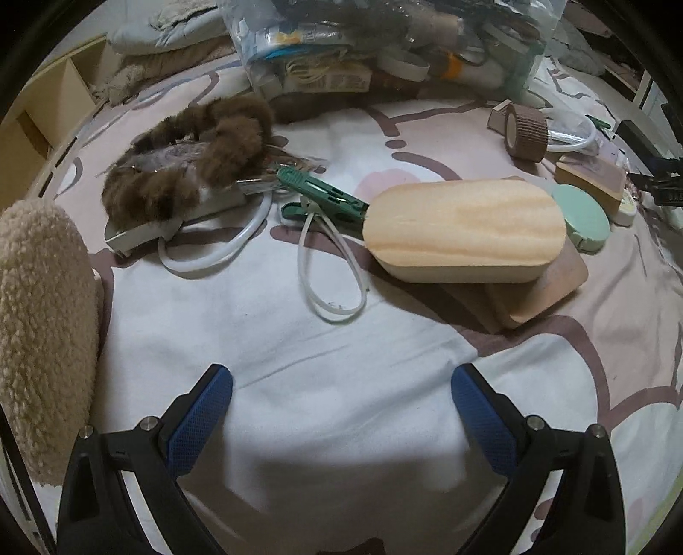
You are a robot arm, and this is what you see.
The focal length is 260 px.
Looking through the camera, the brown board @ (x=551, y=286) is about 93 mm away.
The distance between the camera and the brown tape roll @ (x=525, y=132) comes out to 118 mm.
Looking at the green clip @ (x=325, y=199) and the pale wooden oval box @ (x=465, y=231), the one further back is the green clip.
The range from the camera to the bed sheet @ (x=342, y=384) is 98 mm.
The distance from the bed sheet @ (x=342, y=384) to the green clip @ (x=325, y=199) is 82 mm.
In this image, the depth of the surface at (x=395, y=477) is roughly 79 mm.
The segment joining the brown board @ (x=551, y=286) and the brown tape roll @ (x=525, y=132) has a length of 110 mm.
